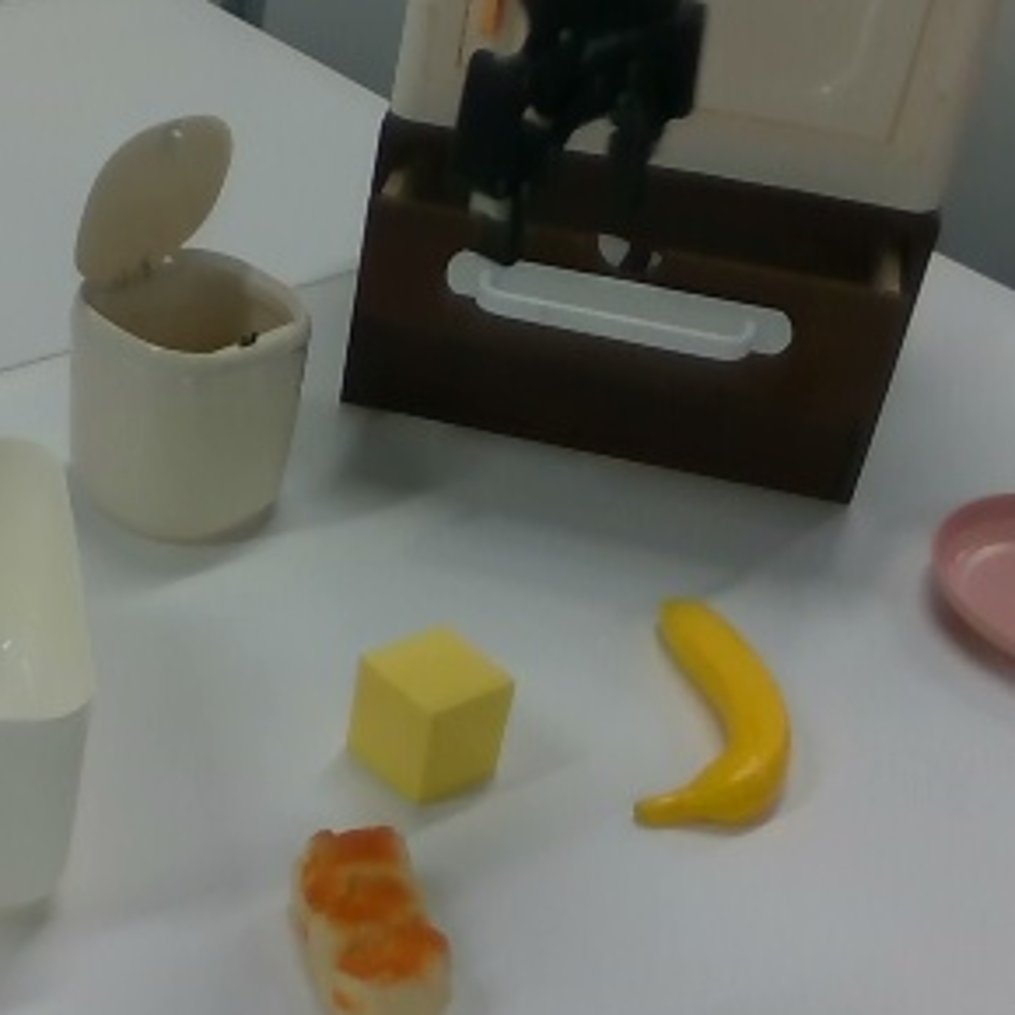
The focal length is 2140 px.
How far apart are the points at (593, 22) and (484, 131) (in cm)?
6.6
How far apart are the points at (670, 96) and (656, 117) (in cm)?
1.7
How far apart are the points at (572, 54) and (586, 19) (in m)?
0.02
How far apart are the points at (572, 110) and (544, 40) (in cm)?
3.5
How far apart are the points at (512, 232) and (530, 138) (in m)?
0.04
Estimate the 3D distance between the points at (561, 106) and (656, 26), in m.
0.05
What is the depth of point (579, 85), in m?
0.96
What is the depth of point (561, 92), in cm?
96.3
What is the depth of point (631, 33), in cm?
94.0
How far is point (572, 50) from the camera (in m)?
0.95
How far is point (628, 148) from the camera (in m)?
1.04
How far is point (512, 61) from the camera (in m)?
0.94
